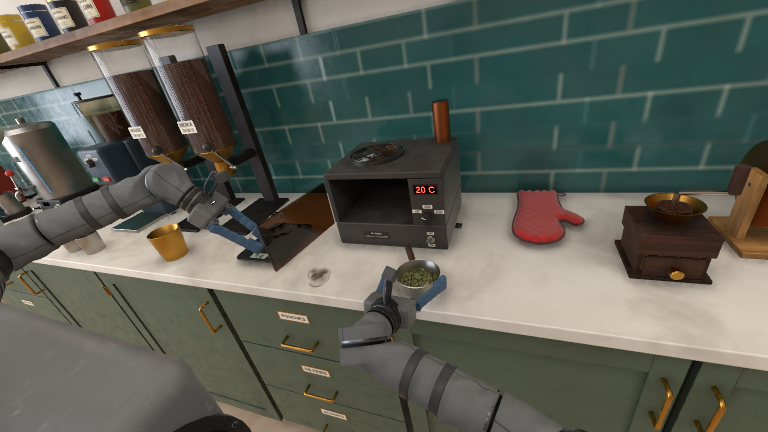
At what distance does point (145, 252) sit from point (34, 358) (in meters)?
1.20

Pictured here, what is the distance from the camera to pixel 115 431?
0.16 metres

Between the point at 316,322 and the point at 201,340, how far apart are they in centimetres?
63.9

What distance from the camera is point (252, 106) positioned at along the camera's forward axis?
131.8 cm

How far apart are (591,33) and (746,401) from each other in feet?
2.84

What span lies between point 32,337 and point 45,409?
0.09 meters

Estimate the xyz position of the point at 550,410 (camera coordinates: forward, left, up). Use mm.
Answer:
(788, -404, -472)

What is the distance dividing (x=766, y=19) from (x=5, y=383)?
1339 mm

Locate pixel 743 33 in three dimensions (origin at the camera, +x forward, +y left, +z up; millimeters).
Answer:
(759, -841, 427)

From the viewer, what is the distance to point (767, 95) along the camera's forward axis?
0.80 m

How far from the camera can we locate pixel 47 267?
1.38 m

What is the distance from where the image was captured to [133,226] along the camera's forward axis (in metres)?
1.41

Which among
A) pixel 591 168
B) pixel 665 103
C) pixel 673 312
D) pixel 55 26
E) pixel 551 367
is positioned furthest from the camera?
pixel 55 26

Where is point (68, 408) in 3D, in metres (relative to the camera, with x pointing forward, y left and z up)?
(0.174, 0.169, -0.103)

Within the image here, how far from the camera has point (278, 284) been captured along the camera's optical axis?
2.967ft

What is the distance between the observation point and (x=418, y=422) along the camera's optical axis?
1008mm

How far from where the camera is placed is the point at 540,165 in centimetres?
106.1

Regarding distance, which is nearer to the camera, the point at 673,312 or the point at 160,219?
the point at 673,312

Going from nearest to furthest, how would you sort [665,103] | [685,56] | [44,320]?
[44,320] → [685,56] → [665,103]

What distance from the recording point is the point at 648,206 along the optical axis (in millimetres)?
677

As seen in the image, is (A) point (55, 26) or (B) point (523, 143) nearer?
(B) point (523, 143)

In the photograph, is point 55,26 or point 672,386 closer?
point 672,386

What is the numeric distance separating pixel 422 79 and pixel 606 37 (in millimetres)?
498
